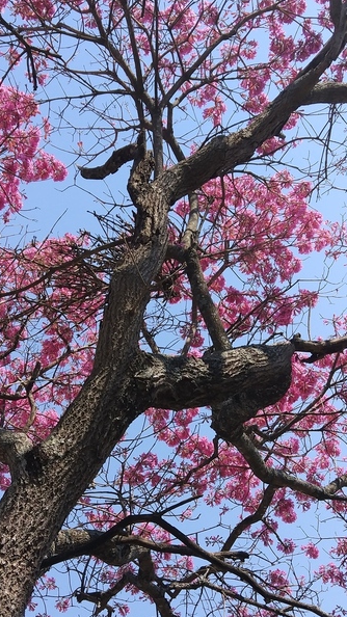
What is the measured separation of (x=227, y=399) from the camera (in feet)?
12.5

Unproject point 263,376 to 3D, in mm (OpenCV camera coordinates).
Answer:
(477, 365, 3808)

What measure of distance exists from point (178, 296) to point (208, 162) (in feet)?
3.28

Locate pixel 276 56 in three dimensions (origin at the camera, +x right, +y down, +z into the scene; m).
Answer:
(0.90, -2.19, 6.44)

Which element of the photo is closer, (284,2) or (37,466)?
(37,466)

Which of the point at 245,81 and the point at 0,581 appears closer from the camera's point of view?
the point at 0,581

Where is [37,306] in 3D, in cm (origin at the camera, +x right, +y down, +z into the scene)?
(-87, -1, 453)

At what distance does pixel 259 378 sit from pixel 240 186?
12.3 ft

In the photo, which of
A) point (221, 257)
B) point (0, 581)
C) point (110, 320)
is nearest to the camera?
point (0, 581)

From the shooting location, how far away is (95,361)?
10.7 feet

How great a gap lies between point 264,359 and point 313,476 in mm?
3643

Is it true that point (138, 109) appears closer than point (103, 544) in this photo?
No

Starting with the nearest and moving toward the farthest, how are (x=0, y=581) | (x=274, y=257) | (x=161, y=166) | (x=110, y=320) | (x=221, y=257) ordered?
1. (x=0, y=581)
2. (x=110, y=320)
3. (x=161, y=166)
4. (x=221, y=257)
5. (x=274, y=257)

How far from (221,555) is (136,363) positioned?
1.36 m

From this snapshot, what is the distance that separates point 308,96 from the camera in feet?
15.7

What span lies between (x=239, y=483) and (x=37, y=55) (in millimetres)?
4168

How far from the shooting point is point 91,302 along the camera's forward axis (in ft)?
16.8

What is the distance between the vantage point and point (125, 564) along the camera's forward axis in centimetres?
416

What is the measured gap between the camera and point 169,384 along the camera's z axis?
11.3 ft

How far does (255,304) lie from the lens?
6.46 metres

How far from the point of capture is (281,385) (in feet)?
12.8

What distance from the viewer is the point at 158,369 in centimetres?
342

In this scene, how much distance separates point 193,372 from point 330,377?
4.83 feet
